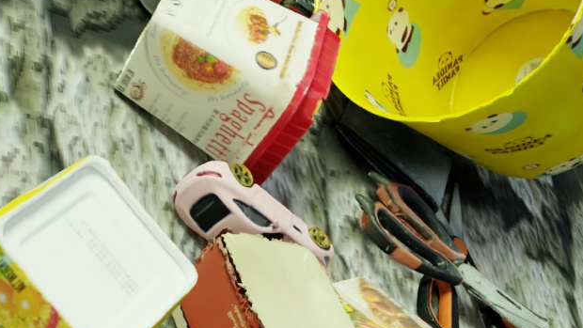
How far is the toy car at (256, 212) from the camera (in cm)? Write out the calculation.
Edge pixels: (172, 201), (328, 237)
Actual size ≈ 10.7 cm
Size in pixels = √((328 - 172)² + (237 - 201)²) = 160 px
Focal length ≈ 860 px
Distance = focal length × actual size / size in pixels = 860 × 10.7 / 160 = 57.5 cm
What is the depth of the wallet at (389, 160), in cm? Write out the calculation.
Edge pixels: (337, 116), (449, 189)
Actual size ≈ 12.1 cm
Size in pixels = √((449 - 337)² + (189 - 116)²) = 134 px
Distance = focal length × actual size / size in pixels = 860 × 12.1 / 134 = 77.7 cm
